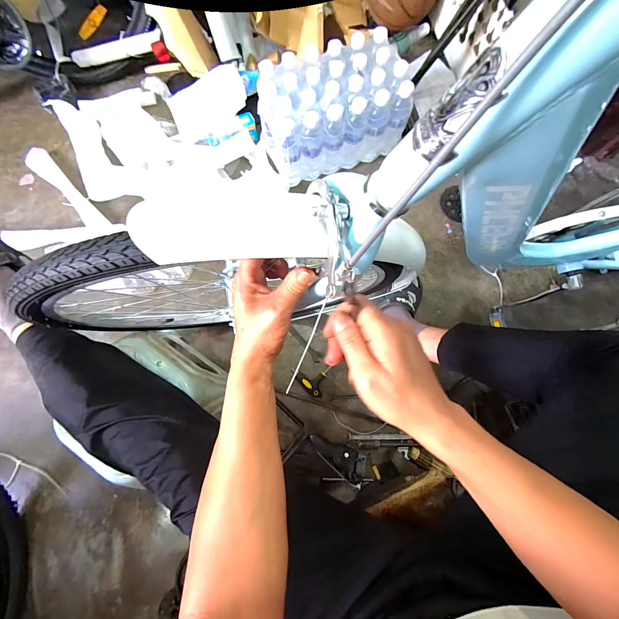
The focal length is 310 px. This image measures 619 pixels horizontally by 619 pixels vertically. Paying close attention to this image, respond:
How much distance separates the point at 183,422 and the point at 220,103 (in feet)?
2.934

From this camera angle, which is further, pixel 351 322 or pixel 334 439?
pixel 334 439

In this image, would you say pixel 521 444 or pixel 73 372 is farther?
pixel 521 444

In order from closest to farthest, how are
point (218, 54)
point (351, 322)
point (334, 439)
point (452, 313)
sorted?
1. point (351, 322)
2. point (334, 439)
3. point (452, 313)
4. point (218, 54)

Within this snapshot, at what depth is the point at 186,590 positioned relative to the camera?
0.896 feet

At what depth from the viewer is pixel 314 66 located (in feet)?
2.548

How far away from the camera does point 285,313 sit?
314 mm

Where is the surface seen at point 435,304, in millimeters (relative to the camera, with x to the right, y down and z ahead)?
(345, -13, 851)

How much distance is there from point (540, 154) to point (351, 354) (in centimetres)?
18.5

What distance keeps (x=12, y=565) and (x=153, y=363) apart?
1.821ft

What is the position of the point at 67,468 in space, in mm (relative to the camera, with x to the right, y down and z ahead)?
(-574, 378, 738)

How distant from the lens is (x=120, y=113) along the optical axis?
912 mm

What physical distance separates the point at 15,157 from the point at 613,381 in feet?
4.981

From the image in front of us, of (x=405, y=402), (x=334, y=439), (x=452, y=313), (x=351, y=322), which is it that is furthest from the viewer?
(x=452, y=313)

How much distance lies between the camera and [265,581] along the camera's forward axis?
0.272 meters

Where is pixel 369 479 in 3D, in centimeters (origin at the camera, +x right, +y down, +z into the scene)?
(14.2, 39.9, 73.0)

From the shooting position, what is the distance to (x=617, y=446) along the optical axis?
42.2cm

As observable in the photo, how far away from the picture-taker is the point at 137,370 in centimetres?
56.2

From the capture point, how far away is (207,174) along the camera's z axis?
3.018 feet

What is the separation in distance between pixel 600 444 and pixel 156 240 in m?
0.618

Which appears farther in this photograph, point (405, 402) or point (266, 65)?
point (266, 65)

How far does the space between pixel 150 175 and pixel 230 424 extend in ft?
2.851

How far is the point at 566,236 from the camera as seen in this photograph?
23.90 inches
